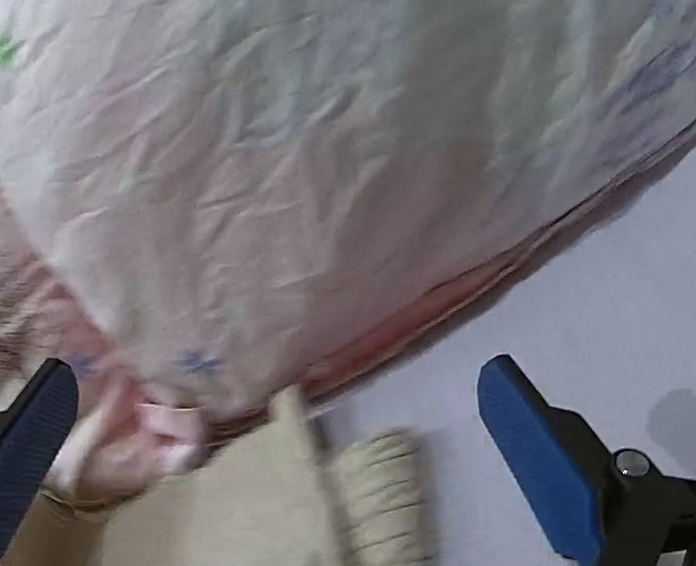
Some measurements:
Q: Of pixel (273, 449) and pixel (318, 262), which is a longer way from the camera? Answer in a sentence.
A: Of the pair pixel (273, 449) and pixel (318, 262), the one farther out is pixel (273, 449).
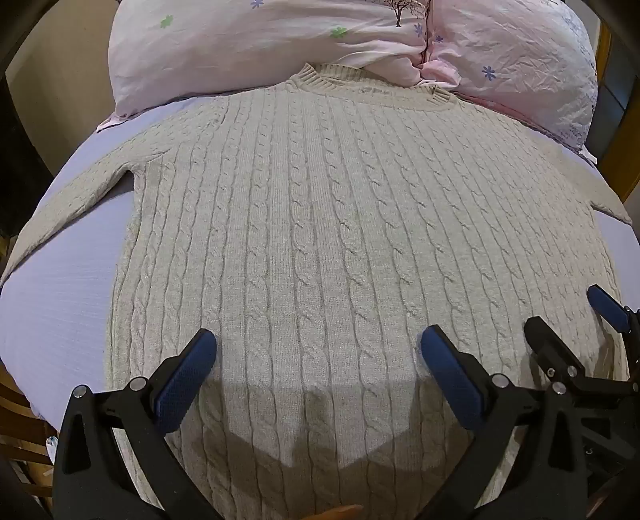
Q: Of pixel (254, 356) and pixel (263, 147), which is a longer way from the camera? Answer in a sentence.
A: Of the pair pixel (254, 356) and pixel (263, 147), the one farther out is pixel (263, 147).
